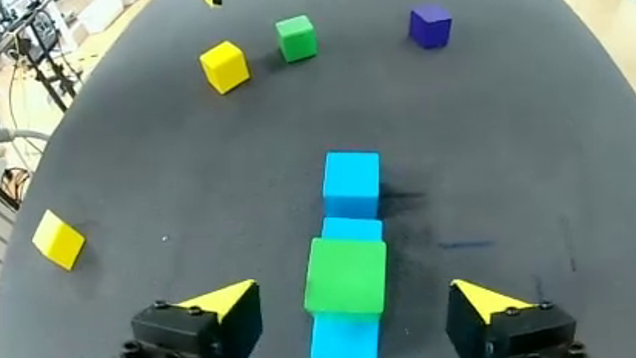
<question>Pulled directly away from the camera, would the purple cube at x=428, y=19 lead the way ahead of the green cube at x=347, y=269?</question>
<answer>yes</answer>
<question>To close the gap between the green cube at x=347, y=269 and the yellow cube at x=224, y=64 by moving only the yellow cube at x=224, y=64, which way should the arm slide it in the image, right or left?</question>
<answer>right</answer>
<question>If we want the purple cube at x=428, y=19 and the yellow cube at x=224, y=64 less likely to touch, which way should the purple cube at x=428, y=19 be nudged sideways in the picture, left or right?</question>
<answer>right</answer>
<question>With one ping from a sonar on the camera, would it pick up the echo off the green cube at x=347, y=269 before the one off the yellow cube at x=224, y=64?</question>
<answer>yes</answer>
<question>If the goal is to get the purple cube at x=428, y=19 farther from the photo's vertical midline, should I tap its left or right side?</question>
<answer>left</answer>
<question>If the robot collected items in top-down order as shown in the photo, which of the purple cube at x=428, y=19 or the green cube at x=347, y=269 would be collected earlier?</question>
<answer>the purple cube</answer>
